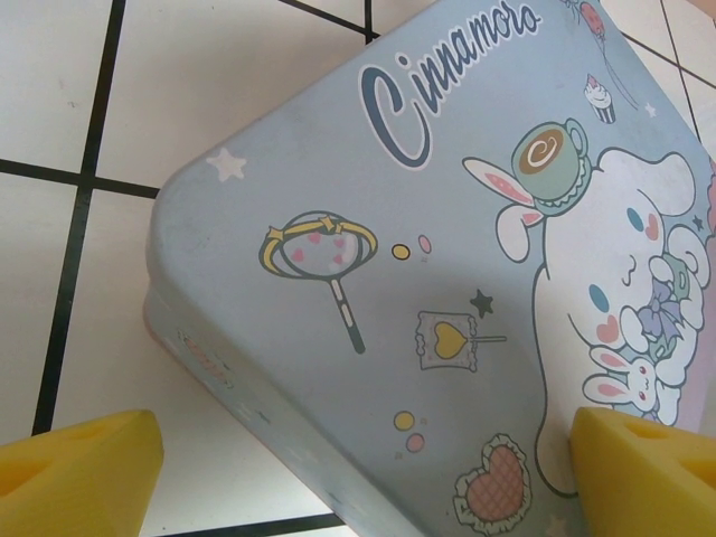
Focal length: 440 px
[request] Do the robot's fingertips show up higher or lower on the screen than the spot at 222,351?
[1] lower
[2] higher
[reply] [1]
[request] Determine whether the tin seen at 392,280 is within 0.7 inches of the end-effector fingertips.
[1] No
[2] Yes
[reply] [1]
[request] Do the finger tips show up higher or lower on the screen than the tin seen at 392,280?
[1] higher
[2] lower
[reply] [2]
